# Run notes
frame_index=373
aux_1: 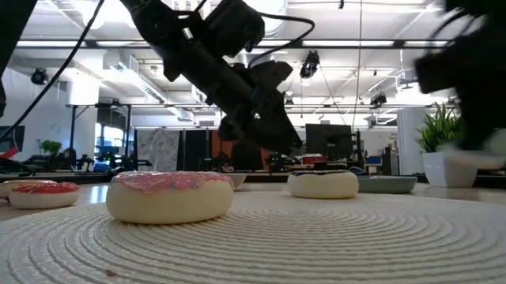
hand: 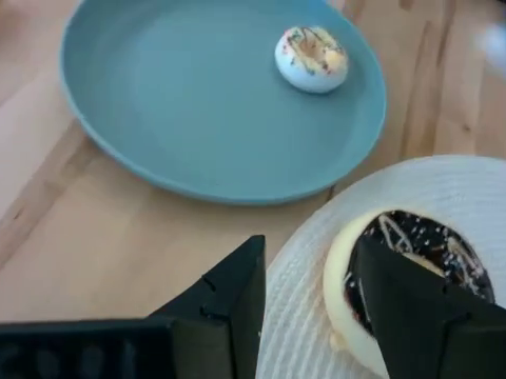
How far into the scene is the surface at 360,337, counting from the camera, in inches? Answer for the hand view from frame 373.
5.6 inches, roughly.
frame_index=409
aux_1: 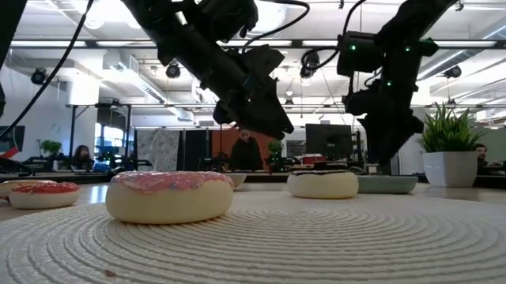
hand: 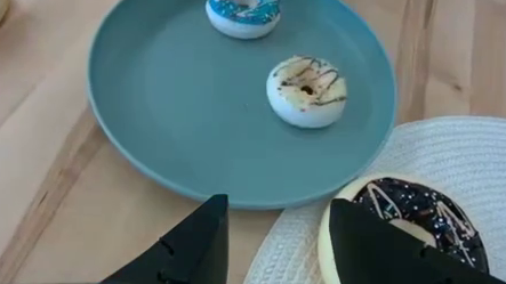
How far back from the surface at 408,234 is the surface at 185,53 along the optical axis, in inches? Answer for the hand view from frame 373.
3.0 inches behind.
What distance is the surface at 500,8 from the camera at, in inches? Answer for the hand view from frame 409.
Maybe 13.4 inches.
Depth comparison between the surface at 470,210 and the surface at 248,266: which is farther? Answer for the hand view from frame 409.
The surface at 470,210 is the farther one.
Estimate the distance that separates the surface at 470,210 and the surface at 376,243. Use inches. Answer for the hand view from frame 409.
Around 7.4 inches.
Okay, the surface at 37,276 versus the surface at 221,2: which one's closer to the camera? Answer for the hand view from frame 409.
The surface at 37,276 is closer.
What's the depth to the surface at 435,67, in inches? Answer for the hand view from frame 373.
Estimated at 10.9 inches.
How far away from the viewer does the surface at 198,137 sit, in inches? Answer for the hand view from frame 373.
Maybe 8.1 inches.
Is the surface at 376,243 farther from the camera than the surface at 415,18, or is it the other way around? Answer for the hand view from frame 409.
My answer is the surface at 415,18.
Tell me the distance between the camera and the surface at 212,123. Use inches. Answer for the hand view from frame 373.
The camera is 8.3 inches from the surface at 212,123.
